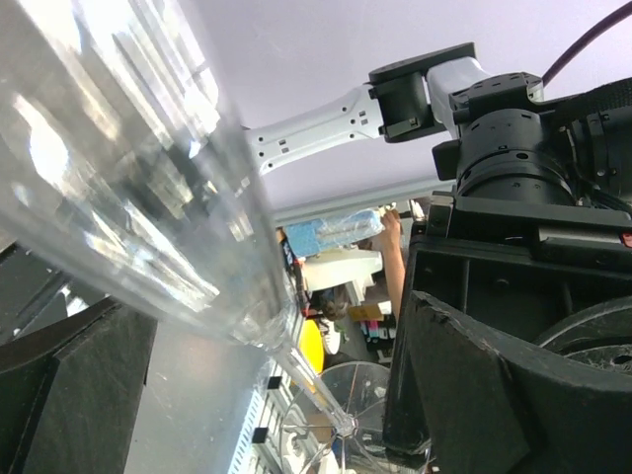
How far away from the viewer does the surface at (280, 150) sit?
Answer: 21.1 inches
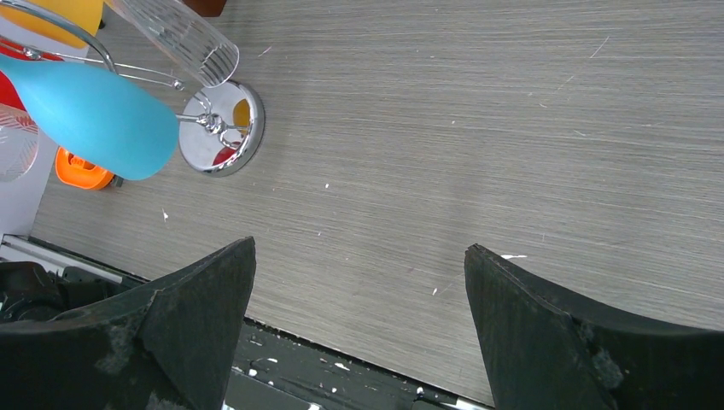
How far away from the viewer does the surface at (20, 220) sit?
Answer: 28.0 inches
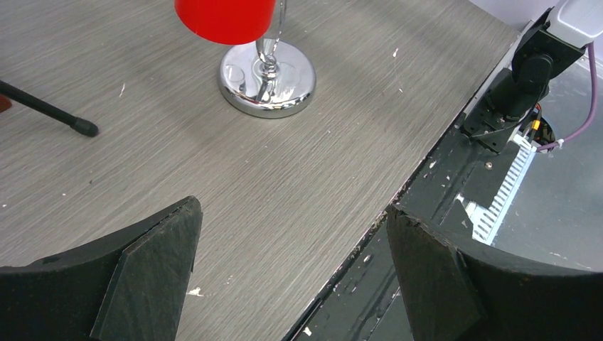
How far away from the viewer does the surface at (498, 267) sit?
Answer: 2.8 inches
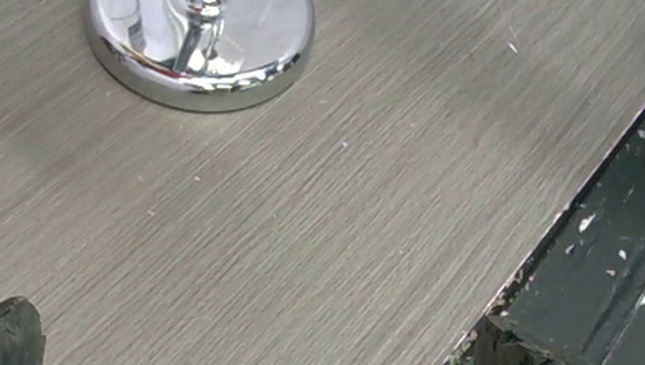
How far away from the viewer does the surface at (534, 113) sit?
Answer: 19.6 inches
